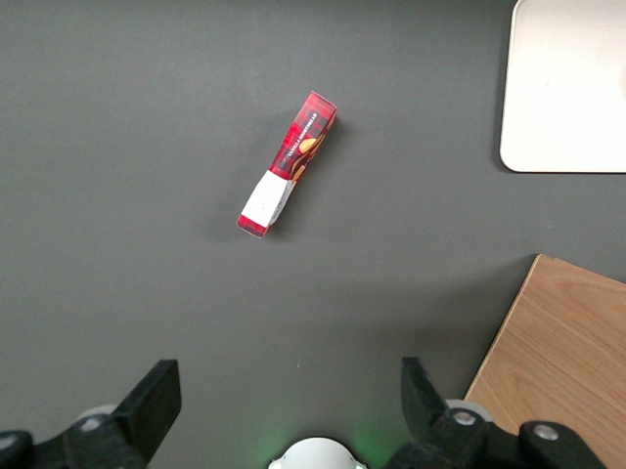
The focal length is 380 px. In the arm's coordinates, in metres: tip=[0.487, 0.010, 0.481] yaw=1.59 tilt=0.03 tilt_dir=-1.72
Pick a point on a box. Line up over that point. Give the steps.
Box: at (287, 164)
Going straight down, the gripper lands at: (315, 224)
Error right in the image ≈ -0.034 m
Error up in the image ≈ 0.097 m
Image right, in the arm's axes = (cos(yaw), sin(yaw)) = (cos(1.59), sin(1.59)) = (-0.019, 1.000)
Image up, in the arm's axes = (-sin(yaw), cos(yaw)) = (-1.000, -0.019)
Move = error right * image right + error up * image up = -0.034 * (-0.019, 1.000) + 0.097 * (-1.000, -0.019) = (-0.096, -0.036) m
New position = tip + move = (0.487, 0.010) + (-0.096, -0.036) = (0.391, -0.026) m
Distance to move = sqrt((-0.096)^2 + (-0.036)^2) = 0.103 m
Lined up already (within 0.02 m)? 0.103 >= 0.02, so no
